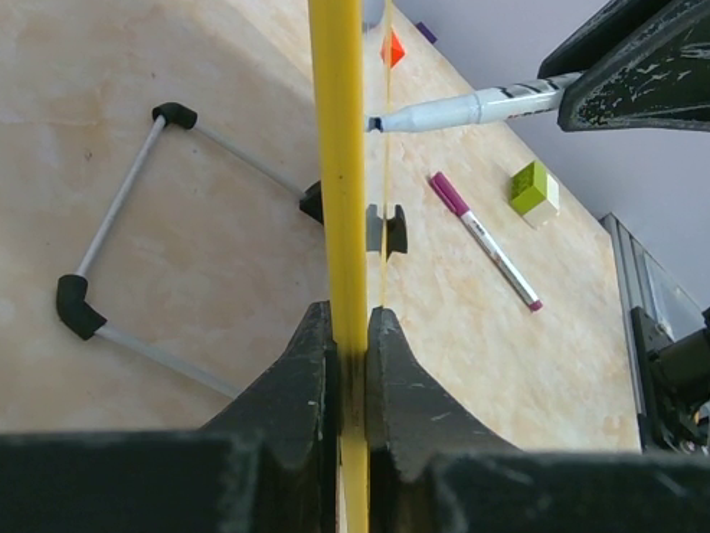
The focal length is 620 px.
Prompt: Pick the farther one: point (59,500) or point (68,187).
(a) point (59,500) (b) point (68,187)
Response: (b)

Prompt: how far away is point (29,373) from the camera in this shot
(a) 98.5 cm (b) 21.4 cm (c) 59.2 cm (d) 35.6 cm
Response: (b)

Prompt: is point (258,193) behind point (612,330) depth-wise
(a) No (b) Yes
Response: (a)

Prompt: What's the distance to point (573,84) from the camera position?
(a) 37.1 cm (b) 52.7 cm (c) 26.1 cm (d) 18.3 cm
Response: (d)

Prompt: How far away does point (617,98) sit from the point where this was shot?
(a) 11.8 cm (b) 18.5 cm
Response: (b)

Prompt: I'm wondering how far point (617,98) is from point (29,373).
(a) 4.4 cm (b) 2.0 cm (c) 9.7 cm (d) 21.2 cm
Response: (d)

